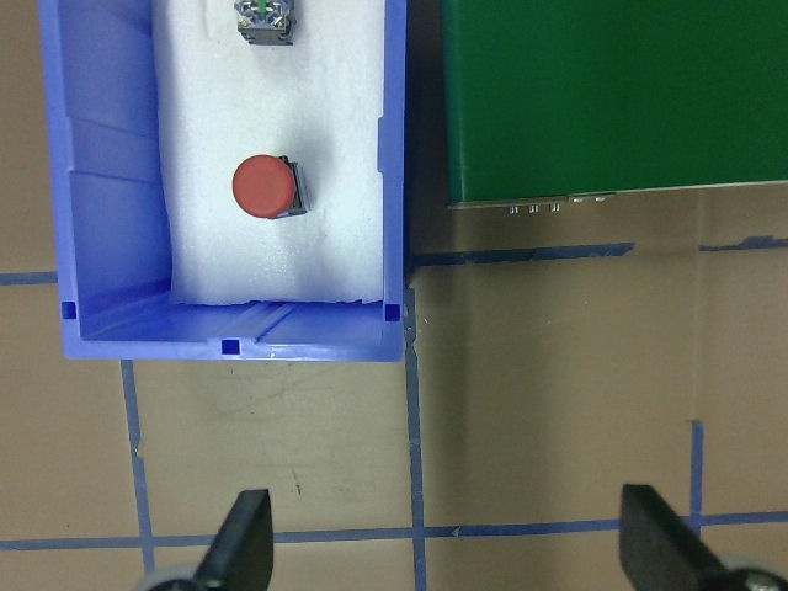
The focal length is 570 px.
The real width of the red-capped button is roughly 3.9 cm.
